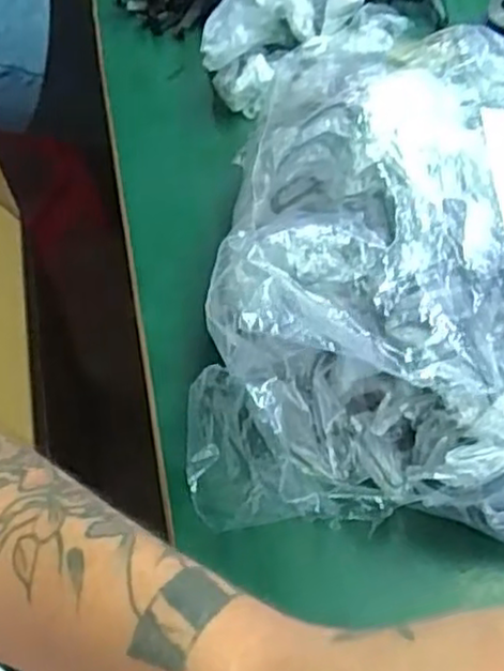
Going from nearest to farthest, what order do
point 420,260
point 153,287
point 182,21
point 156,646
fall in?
1. point 156,646
2. point 420,260
3. point 153,287
4. point 182,21

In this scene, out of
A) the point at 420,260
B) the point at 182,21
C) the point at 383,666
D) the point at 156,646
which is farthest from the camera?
the point at 182,21

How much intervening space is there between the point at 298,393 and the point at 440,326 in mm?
82

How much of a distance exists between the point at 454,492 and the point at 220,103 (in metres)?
0.37

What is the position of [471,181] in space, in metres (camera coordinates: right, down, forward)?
(0.107, -0.075, 0.377)

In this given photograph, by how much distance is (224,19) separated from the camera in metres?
0.54

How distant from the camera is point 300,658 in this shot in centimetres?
21.1

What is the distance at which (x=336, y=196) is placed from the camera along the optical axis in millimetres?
396

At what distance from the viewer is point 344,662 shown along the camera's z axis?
0.671 feet

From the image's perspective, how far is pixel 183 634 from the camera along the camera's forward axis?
0.23m

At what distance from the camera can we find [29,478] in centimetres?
29.5

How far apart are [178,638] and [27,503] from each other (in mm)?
88

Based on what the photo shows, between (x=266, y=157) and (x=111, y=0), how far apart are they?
1.054 feet

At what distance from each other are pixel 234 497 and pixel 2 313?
531mm

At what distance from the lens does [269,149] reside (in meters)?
0.43

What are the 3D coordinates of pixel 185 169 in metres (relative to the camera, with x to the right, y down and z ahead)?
(-0.048, -0.120, 0.555)

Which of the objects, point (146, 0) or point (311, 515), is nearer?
point (311, 515)

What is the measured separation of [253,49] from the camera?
1.852ft

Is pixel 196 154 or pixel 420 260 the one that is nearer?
pixel 420 260

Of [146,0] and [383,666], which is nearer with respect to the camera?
[383,666]

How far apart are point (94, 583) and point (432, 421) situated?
8.21 inches

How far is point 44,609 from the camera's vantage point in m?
0.26

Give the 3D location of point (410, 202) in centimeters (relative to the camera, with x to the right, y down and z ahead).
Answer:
(7.5, -6.3, 36.5)
